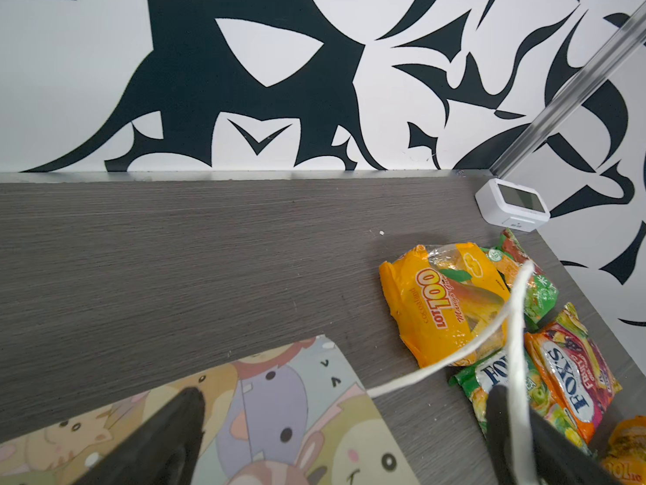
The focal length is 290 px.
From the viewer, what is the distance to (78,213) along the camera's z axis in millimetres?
324

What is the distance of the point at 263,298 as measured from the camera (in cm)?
33.5

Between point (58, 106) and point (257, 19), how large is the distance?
219 mm

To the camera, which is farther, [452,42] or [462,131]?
[462,131]

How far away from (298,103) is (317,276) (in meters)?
0.219

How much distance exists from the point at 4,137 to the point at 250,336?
31.3 centimetres

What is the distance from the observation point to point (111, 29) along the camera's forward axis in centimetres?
27.8

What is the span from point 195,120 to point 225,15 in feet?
0.384

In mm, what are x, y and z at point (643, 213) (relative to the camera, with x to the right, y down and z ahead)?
(582, -49, 490)

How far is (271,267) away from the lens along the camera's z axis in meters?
0.359

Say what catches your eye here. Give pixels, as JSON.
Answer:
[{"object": "paper bag", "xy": [274, 418]}]

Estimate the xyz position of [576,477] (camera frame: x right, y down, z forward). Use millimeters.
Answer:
(54, 47, 59)

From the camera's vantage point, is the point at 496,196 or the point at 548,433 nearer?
the point at 548,433

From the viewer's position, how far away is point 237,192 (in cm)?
40.2

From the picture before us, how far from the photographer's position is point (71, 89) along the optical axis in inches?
11.97

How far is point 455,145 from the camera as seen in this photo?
23.07 inches

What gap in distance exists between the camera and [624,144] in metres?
0.502

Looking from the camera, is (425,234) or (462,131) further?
(462,131)
